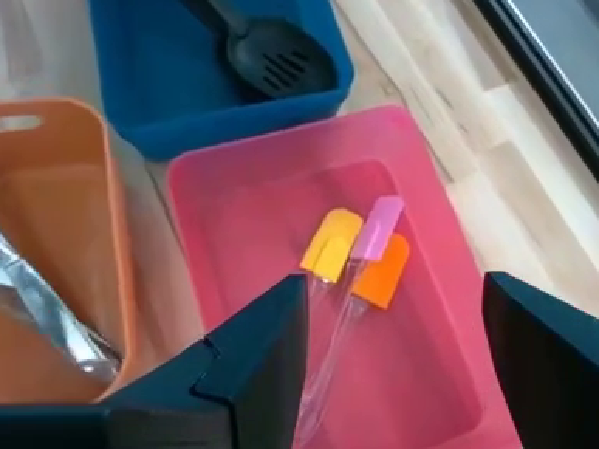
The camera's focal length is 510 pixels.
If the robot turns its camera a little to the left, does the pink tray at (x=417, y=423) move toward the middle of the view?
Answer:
no
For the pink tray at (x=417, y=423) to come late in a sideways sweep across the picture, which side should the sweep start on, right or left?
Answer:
left
